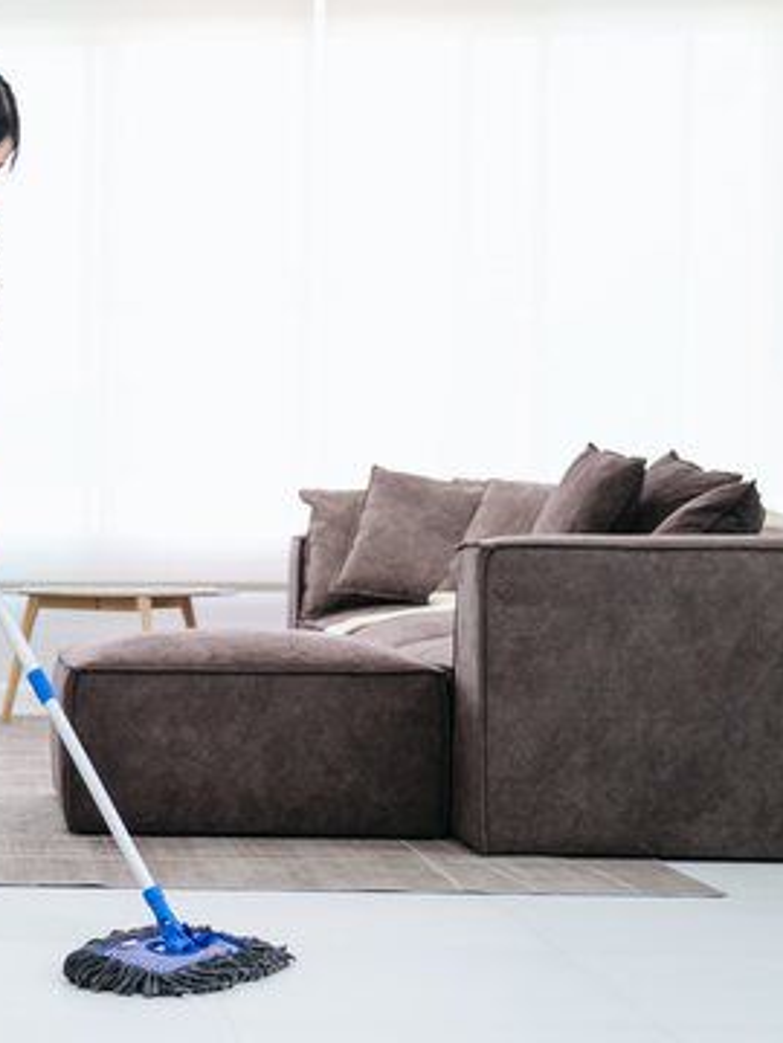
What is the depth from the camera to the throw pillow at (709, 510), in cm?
280.7
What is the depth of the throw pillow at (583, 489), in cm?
303.7
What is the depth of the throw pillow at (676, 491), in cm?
303.3
